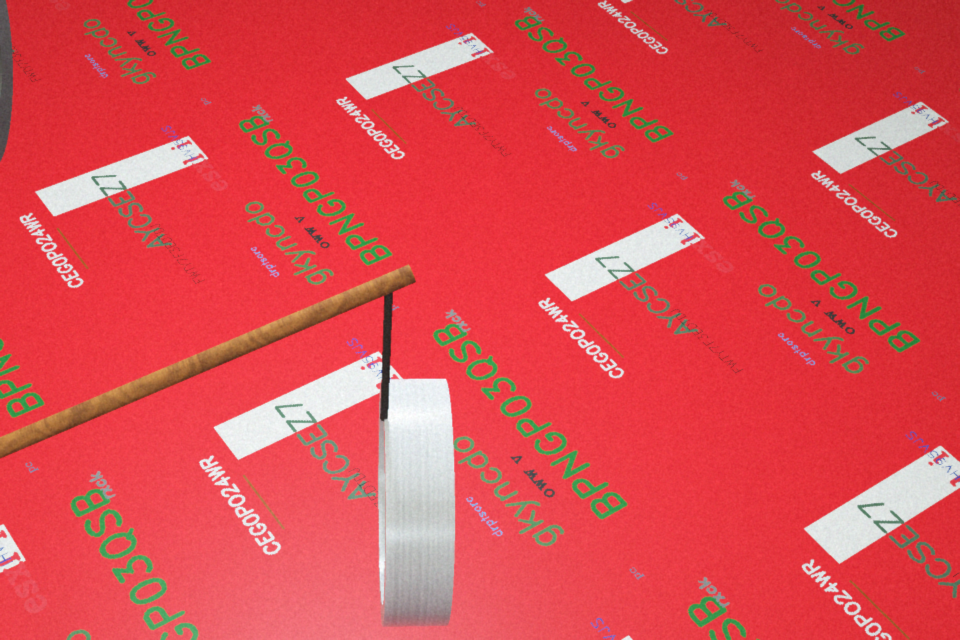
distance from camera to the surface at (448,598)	21.9 inches
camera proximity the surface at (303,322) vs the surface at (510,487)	the surface at (303,322)
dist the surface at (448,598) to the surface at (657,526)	13.3 inches
